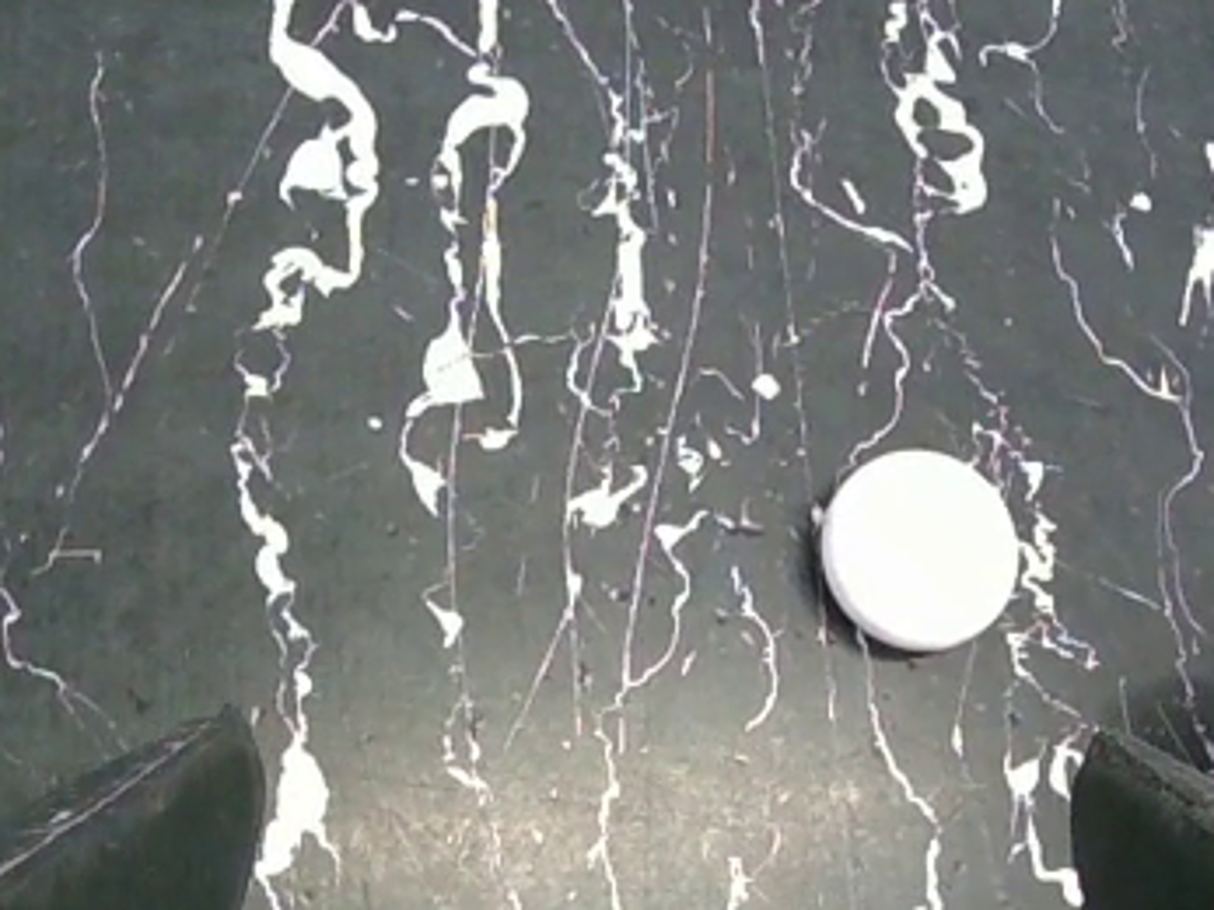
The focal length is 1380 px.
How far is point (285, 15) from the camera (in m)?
0.348
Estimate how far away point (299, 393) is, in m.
0.323
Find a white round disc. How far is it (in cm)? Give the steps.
Pixel: (921, 544)
Opposite edges: (918, 453), (918, 649)
Apparent size = 649 − 453 = 196 px
Real size ≈ 4.8 cm
Depth = focal length × real size ÷ apparent size = 1380 × 4.8 ÷ 196 = 33.8 cm
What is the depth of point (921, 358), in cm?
36.7
